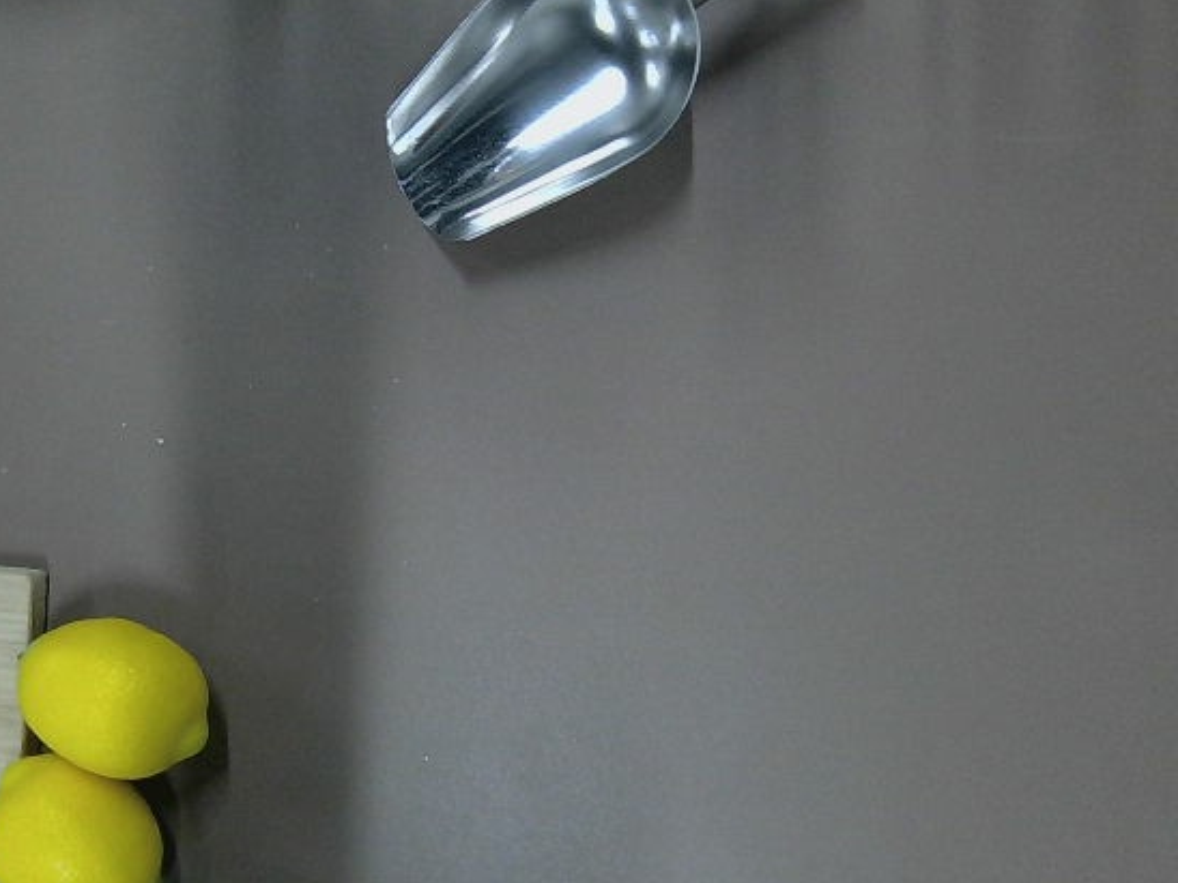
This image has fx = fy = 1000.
- gripper opening for the lemon near [93, 765]: 8.1 cm
